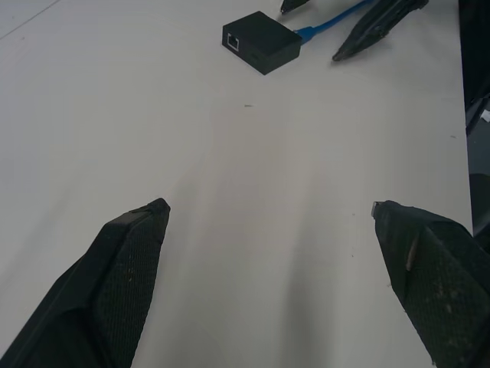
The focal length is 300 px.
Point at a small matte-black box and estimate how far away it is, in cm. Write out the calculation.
Location: (259, 40)
Edges: (234, 21), (289, 60)
Size in pixels = √((289 − 234)² + (60 − 21)²) = 67 px
Actual size ≈ 5.8 cm
Distance = focal length × actual size ÷ size in pixels = 300 × 5.8 ÷ 67 = 26.0 cm
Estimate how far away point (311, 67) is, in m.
0.258
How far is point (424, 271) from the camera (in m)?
0.073
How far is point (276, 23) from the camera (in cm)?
26.0
